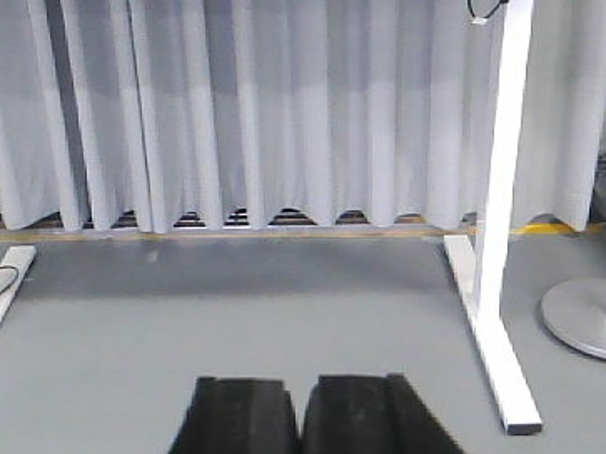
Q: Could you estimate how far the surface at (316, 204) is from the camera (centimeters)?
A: about 206.1 centimeters
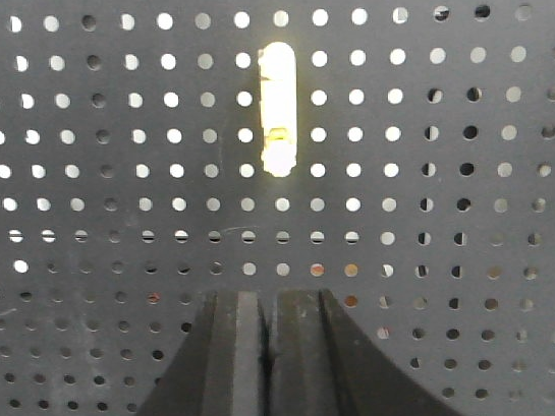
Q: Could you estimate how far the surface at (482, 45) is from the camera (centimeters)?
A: about 20.6 centimeters
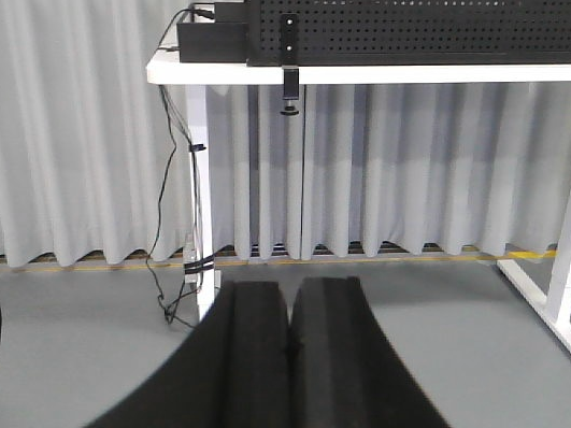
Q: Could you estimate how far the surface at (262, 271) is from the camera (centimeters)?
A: about 188.4 centimeters
